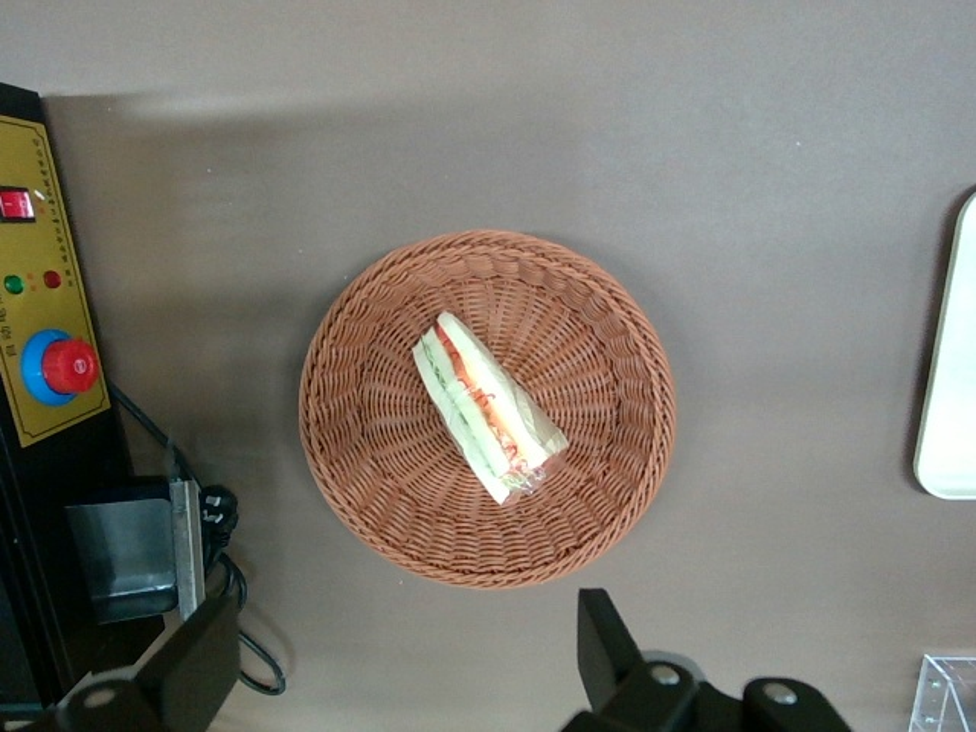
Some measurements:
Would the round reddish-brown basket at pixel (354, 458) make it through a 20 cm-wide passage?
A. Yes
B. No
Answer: B
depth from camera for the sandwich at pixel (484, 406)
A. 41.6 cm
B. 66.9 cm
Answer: A
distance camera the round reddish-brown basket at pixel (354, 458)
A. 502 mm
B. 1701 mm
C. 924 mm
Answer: A
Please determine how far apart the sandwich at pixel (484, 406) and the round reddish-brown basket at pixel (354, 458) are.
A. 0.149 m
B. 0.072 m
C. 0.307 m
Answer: A
